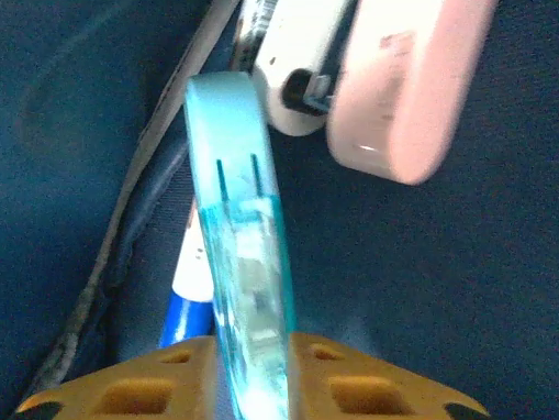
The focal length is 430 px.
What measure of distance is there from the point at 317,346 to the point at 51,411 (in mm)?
47

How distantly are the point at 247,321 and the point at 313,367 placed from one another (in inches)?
1.14

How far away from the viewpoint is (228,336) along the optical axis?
0.346 feet

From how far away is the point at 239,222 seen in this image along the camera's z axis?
100 millimetres

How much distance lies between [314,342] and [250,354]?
0.022m

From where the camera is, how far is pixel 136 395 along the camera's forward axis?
7.2 centimetres

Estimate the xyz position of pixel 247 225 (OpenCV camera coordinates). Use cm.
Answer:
(-0.8, 0.4, 10.0)

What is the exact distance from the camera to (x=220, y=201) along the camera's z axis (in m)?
0.099

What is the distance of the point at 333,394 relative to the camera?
7.2 cm

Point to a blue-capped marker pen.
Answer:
(185, 317)

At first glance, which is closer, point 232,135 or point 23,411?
point 23,411

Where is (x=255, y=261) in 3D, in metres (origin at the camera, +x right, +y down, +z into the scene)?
(-0.006, 0.012, 0.101)

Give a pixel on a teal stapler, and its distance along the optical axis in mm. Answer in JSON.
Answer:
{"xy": [236, 223], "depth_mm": 100}

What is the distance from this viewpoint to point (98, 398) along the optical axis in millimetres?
65

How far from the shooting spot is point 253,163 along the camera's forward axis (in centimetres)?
10.0

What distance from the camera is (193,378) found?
7.1cm
